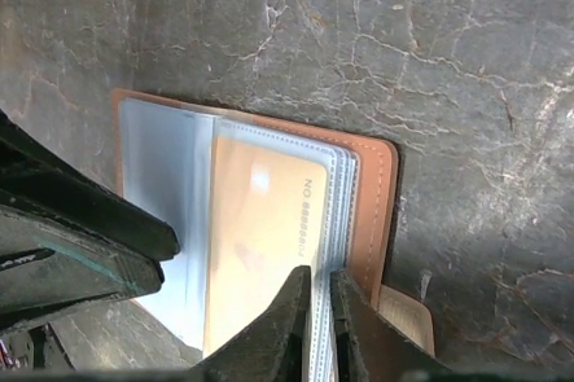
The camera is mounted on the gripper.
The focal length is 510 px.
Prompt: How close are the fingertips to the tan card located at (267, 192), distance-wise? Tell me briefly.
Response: Measured at the fingertips, my distance to the tan card located at (267, 192) is 3.8 centimetres.

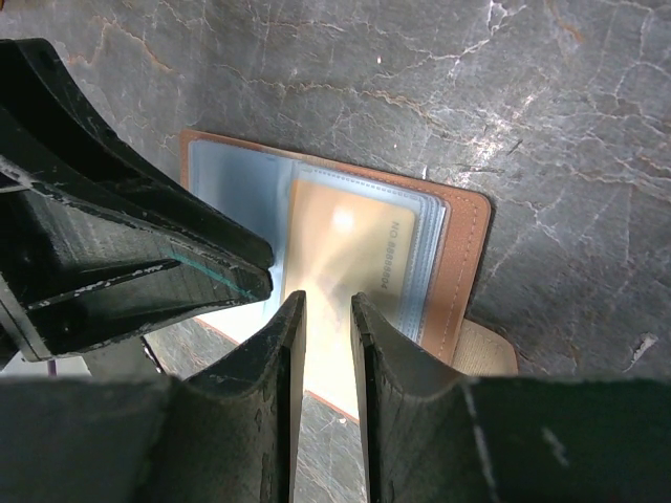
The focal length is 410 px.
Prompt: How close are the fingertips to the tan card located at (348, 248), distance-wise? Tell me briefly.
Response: Measured at the fingertips, my distance to the tan card located at (348, 248) is 2.3 centimetres.

